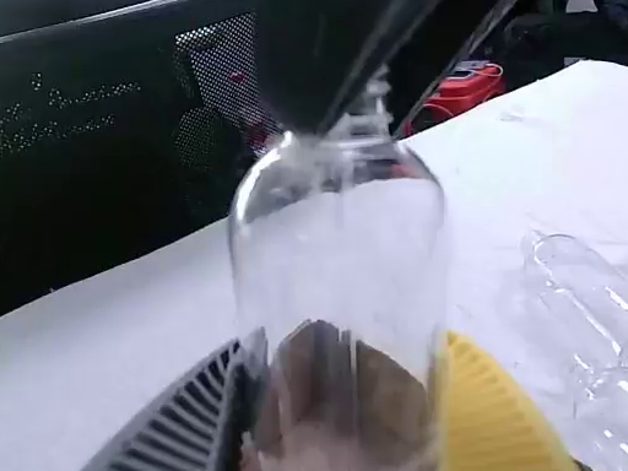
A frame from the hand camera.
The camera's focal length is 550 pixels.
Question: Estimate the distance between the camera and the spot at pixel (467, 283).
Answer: 366 millimetres

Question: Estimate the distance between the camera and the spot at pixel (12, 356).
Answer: 413 millimetres

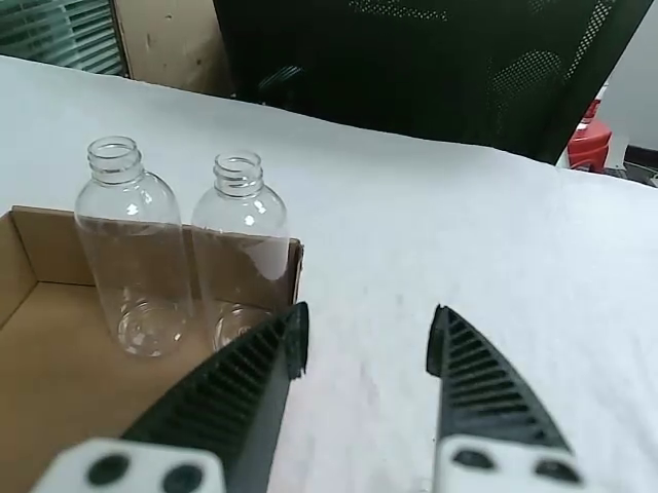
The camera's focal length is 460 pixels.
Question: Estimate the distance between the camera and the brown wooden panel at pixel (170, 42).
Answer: 1167 millimetres

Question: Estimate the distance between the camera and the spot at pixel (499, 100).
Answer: 521 millimetres

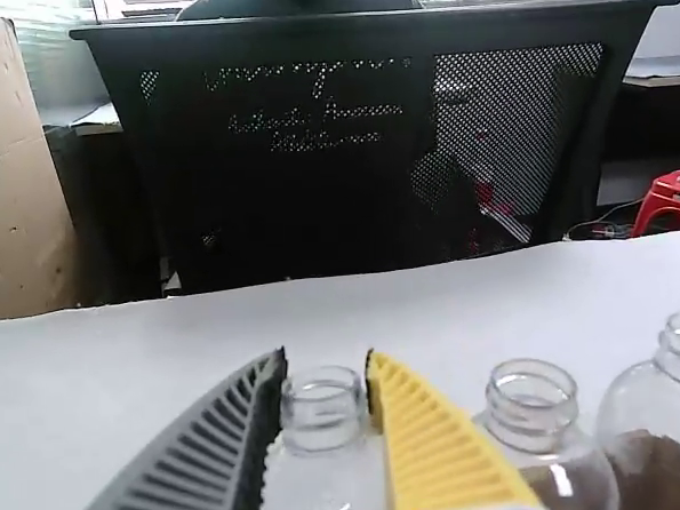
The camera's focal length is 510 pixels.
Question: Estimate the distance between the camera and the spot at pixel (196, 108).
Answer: 457 millimetres

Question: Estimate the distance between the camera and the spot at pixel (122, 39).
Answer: 404 millimetres

